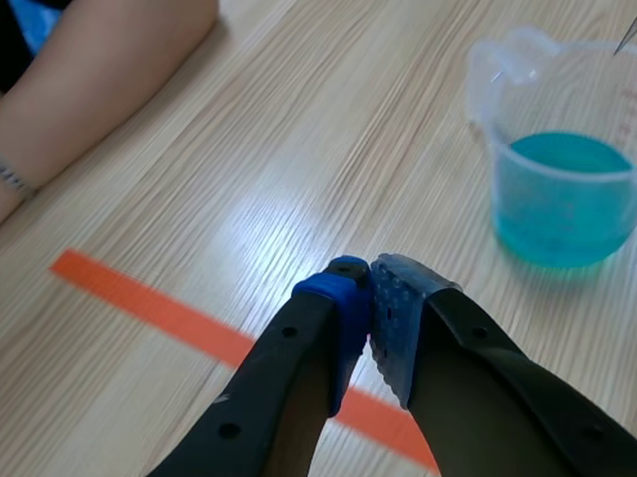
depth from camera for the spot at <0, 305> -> 32.1cm
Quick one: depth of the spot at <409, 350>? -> 9.5cm
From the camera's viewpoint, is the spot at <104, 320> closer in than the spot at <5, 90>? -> yes
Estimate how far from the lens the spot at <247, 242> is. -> 32.2cm
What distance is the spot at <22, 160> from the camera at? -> 34.6cm
